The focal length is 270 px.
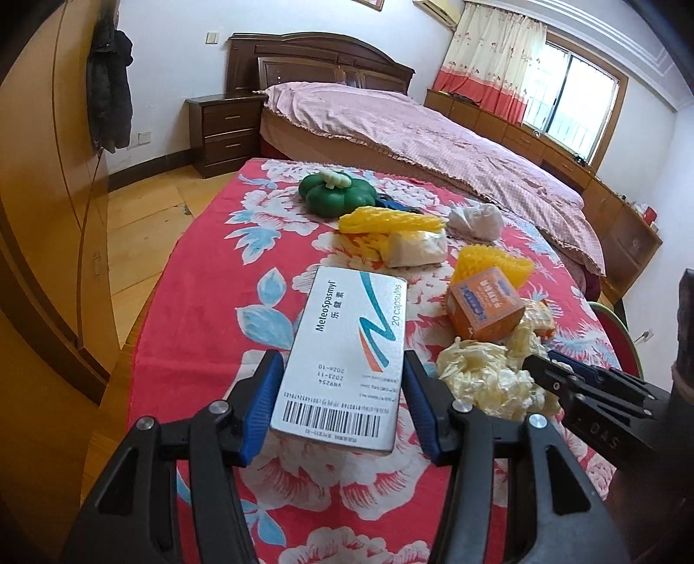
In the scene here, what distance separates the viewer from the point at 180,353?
0.500ft

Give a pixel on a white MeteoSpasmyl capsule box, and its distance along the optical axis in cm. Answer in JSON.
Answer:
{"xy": [347, 347], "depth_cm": 11.2}

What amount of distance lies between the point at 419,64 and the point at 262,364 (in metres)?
3.570

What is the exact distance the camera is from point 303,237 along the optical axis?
0.261 meters

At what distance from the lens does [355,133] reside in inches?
40.39

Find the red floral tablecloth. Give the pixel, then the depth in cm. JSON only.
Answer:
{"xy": [195, 282], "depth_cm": 19.6}

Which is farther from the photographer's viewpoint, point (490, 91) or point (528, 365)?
point (490, 91)

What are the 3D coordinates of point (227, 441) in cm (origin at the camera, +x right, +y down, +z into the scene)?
(-3.4, 4.5, 6.3)

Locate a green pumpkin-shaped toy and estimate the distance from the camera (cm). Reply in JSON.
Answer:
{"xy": [336, 193], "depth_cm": 28.4}

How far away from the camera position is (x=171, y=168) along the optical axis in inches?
57.68

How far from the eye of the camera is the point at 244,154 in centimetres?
149.6

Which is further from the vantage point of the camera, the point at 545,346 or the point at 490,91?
the point at 490,91

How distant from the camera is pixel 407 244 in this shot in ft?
0.779

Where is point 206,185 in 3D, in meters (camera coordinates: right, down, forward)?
(-0.823, -0.609, 1.367)

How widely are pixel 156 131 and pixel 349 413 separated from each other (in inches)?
77.94

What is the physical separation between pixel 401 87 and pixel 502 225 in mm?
2940

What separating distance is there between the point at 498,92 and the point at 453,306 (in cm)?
358.3

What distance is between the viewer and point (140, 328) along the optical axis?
15.5cm

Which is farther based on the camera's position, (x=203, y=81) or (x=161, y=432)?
(x=203, y=81)

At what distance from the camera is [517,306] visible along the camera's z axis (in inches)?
6.41

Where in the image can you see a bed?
[412,130]
